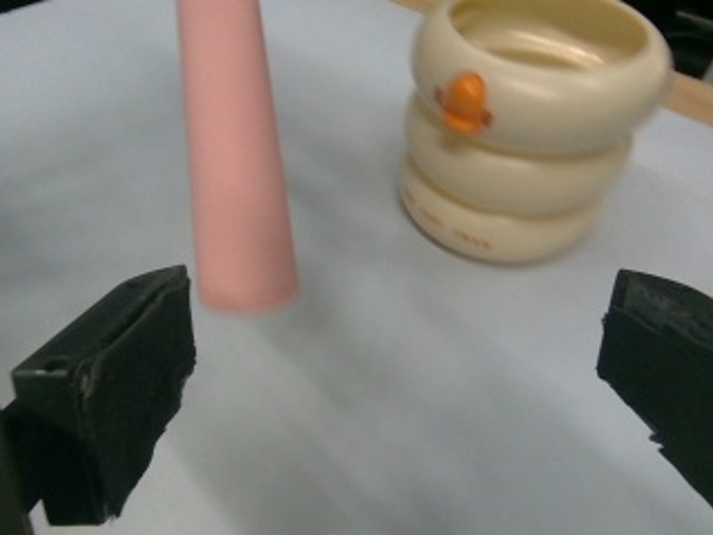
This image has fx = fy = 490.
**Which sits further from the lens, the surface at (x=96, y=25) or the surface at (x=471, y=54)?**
the surface at (x=96, y=25)

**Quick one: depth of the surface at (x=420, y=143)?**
0.215 m

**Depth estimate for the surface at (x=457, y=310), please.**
0.224 m

